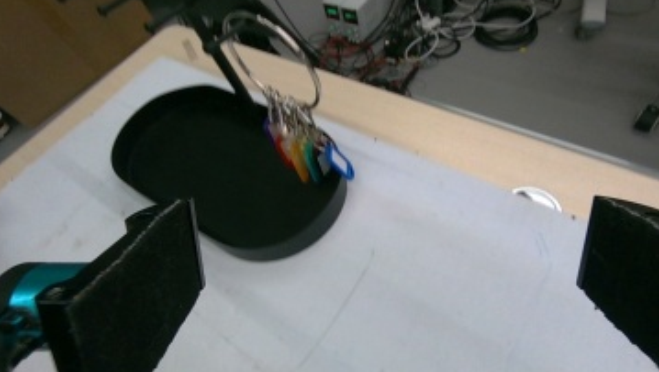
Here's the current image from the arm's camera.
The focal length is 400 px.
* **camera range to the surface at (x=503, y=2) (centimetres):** 149
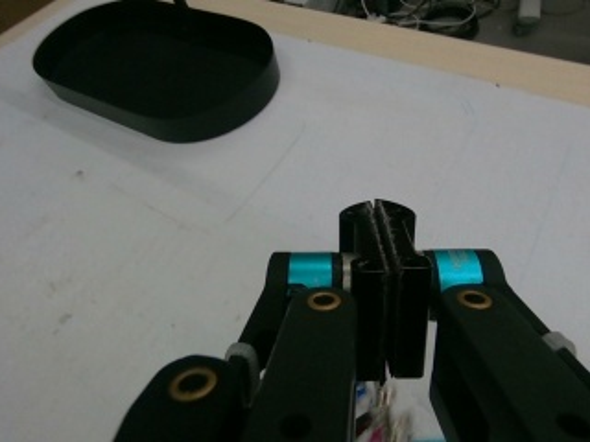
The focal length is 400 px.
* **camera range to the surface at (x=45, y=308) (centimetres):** 31
